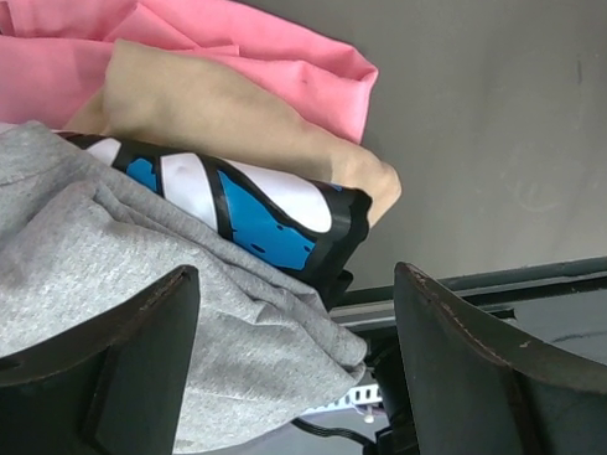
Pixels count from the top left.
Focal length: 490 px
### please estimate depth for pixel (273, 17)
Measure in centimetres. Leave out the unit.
24.8

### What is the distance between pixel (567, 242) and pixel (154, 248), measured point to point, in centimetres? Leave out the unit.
33.9

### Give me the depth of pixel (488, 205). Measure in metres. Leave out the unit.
0.356

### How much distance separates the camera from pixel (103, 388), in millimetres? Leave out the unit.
78

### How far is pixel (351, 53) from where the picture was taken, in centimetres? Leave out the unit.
26.4

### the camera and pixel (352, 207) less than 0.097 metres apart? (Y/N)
N

